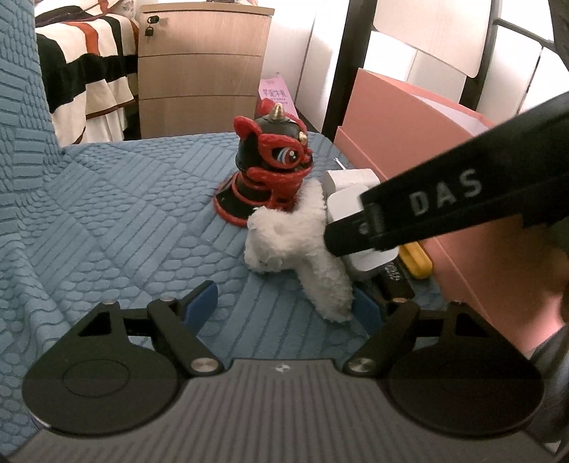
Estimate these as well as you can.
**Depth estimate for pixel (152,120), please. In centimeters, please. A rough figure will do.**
Roughly 77cm from the viewpoint.

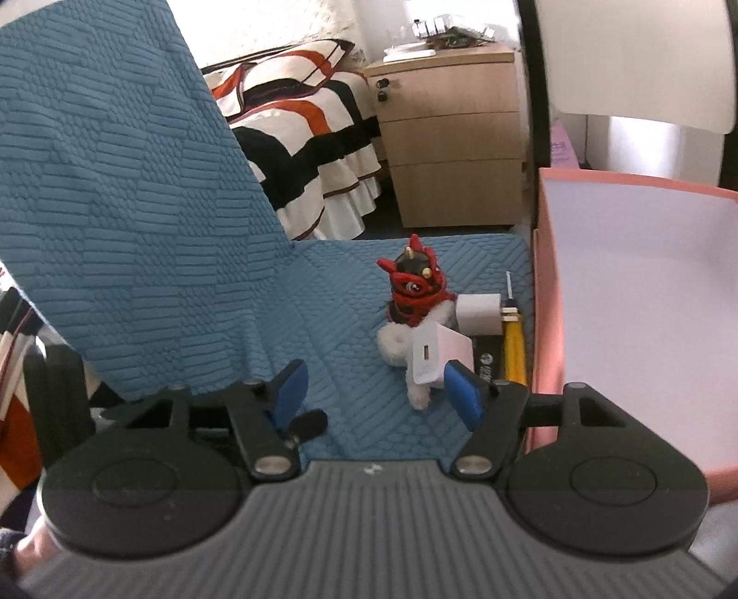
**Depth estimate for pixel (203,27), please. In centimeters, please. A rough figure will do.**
Roughly 101cm from the viewpoint.

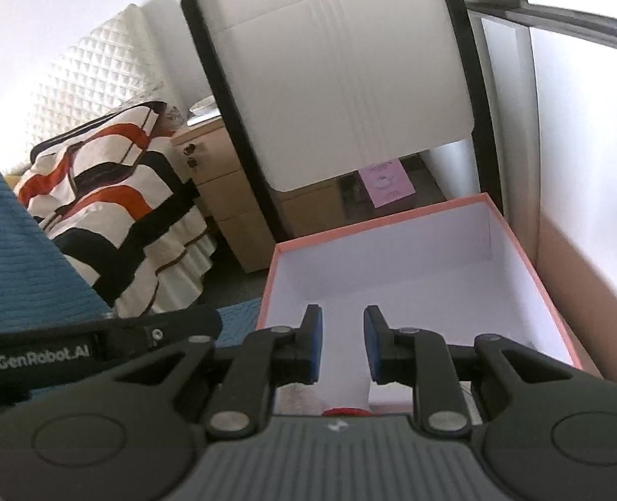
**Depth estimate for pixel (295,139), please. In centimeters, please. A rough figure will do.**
Roughly 48cm from the viewpoint.

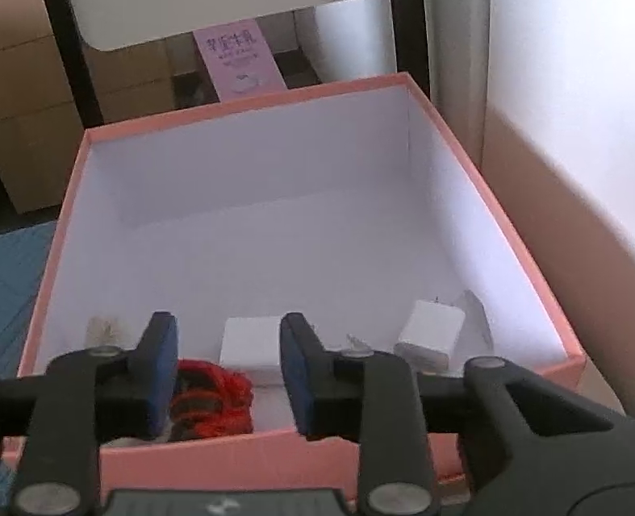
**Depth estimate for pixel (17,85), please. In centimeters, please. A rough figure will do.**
Roughly 102cm from the viewpoint.

